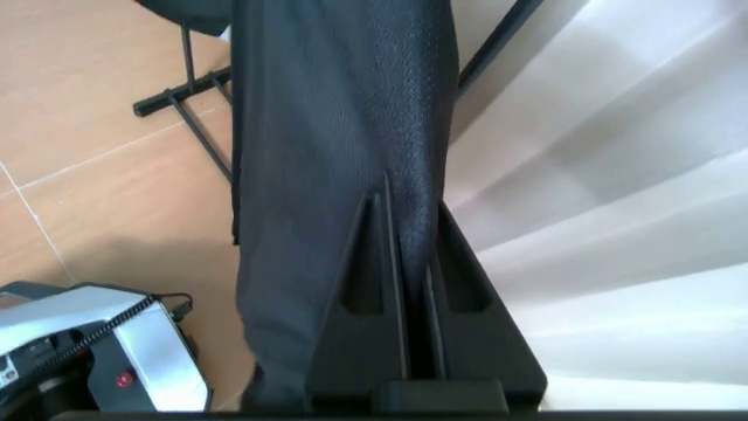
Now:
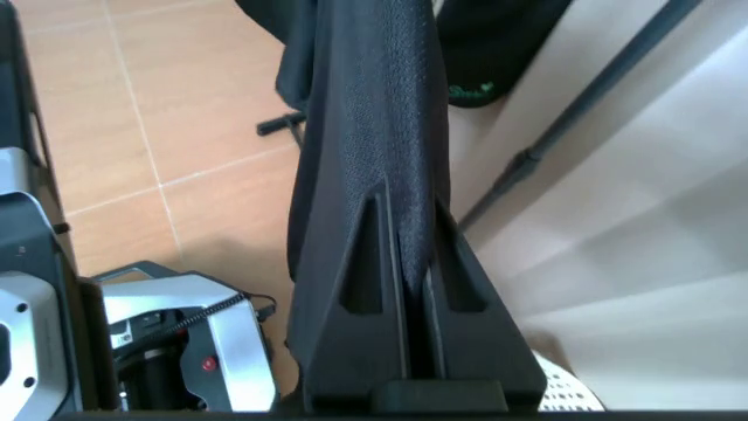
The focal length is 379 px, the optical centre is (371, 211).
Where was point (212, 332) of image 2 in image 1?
[122, 345]
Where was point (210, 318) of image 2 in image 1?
[117, 330]
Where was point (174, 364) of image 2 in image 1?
[81, 388]
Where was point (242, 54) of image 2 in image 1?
[97, 20]
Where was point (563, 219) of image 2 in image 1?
[465, 171]
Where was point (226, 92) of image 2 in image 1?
[84, 68]
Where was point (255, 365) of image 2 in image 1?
[179, 368]
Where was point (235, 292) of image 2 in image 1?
[142, 297]
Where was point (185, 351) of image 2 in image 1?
[92, 371]
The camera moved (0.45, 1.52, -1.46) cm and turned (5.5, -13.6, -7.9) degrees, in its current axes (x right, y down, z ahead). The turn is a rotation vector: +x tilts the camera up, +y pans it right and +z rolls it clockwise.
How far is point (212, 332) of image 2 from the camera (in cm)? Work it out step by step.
Match in image 1: (122, 345)
Lens distortion: small
Corrected for the turn = (122, 345) rotated by (-5.5, 13.6, 7.9) degrees = (213, 341)
Disparity in y = 341 - 332 = 9 px, too small to triangulate
Depth ~ 88.1 cm
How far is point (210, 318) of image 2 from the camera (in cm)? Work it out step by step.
Match in image 1: (117, 330)
Lens distortion: small
Corrected for the turn = (117, 330) rotated by (-5.5, 13.6, 7.9) degrees = (212, 327)
Disparity in y = 327 - 318 = 9 px, too small to triangulate
Depth ~ 88.5 cm
